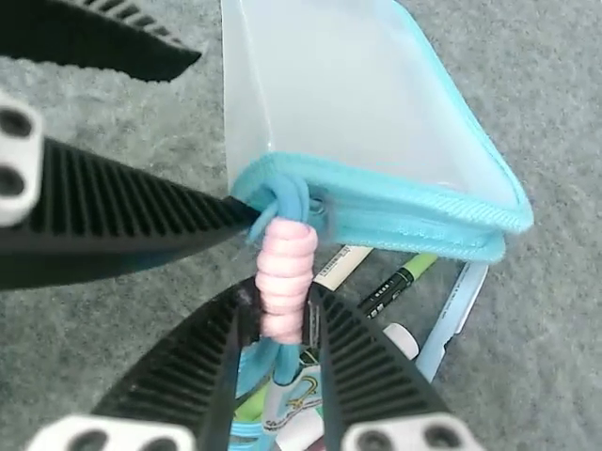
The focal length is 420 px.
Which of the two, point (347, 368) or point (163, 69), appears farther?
point (163, 69)

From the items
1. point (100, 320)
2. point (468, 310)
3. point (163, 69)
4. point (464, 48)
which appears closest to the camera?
point (163, 69)

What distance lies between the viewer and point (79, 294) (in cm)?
20.4

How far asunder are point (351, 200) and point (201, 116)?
146mm

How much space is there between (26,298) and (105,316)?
0.037m

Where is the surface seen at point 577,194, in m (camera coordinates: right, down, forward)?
(0.175, -0.020, 0.279)

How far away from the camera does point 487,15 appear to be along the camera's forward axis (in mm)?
316

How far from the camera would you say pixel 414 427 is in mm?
73

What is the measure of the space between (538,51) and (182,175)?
0.273m

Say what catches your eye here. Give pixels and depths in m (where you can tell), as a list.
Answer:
- pale blue pen [451,324]: 0.229 m
- blue cord [282,195]
- white pen [343,265]: 0.222 m
- green marker [403,279]: 0.229 m

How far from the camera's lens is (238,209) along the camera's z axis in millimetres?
116

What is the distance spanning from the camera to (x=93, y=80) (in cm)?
23.8

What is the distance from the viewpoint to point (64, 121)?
0.746ft

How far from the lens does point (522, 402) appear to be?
228 mm

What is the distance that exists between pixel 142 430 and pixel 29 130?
0.052 metres

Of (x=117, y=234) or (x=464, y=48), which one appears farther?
(x=464, y=48)

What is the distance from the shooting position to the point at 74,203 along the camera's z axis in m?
0.078

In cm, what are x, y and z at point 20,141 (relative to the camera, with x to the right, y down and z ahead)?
(-4.6, -1.3, 6.7)
